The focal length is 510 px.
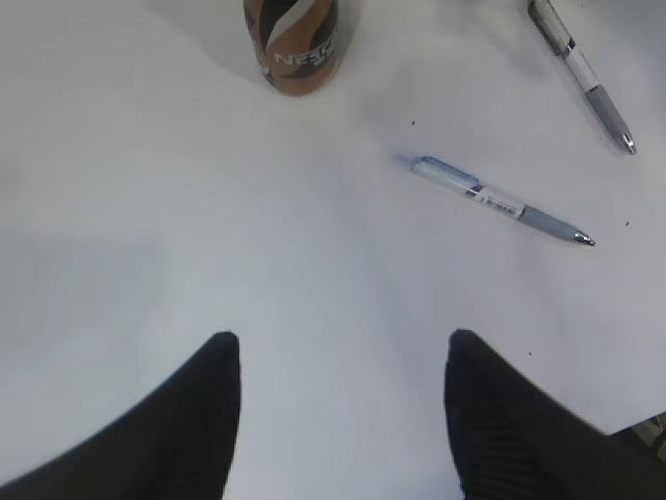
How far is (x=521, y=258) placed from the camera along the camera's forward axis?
36.3 centimetres

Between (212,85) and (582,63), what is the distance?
26.9 centimetres

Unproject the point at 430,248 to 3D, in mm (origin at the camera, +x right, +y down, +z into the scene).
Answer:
(68, 11, 364)

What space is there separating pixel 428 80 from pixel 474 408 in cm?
31.9

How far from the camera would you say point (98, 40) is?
0.380 metres

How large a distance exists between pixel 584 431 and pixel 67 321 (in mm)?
358

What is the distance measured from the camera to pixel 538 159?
14.64 inches

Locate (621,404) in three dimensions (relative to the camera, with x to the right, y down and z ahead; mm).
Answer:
(196, 117, 352)

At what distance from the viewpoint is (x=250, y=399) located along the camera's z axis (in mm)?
351

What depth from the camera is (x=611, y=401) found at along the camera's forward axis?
0.353m

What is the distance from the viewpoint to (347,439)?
0.349m

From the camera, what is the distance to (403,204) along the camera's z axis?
367mm

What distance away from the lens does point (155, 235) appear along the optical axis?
0.364 m

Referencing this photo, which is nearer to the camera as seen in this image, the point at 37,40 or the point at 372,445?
the point at 372,445

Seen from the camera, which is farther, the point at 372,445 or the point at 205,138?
the point at 205,138

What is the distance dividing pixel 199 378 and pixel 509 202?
308 mm

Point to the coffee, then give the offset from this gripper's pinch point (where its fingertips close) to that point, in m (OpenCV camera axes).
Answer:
(293,41), offset (-0.026, -0.143, 0.177)
